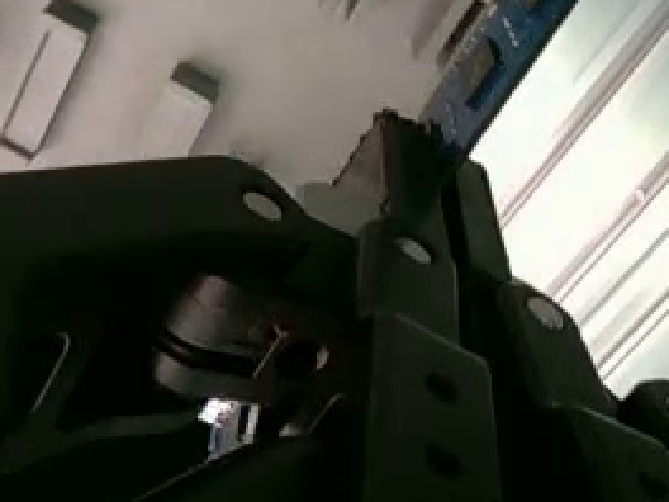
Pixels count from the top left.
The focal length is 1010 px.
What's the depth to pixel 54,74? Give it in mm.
350
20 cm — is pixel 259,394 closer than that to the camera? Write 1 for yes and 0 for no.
1
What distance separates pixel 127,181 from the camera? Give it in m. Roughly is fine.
0.11
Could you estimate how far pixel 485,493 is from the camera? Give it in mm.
85
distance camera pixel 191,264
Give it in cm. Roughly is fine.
11
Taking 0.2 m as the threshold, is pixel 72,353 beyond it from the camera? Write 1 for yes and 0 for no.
0
